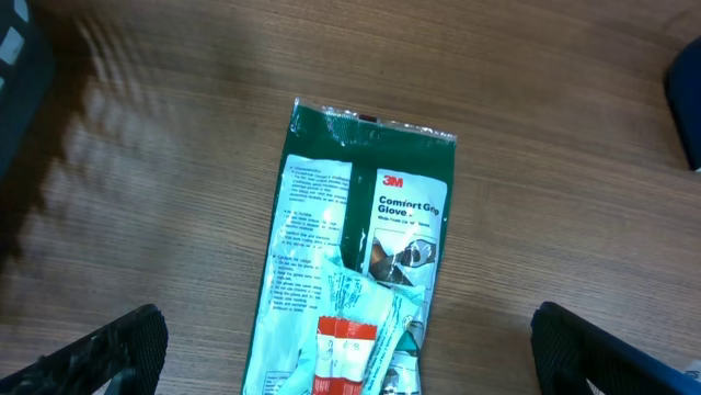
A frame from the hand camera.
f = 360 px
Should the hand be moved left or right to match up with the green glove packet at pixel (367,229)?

right

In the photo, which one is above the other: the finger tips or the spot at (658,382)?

the finger tips

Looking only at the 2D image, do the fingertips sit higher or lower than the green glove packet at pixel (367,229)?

lower

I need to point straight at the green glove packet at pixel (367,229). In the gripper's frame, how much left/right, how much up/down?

12 mm right, then 67 mm down

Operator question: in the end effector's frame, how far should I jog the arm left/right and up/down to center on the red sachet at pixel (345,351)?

3 mm left, then 92 mm down

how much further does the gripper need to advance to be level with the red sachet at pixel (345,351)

69 mm

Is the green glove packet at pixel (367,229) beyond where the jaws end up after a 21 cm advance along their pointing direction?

no

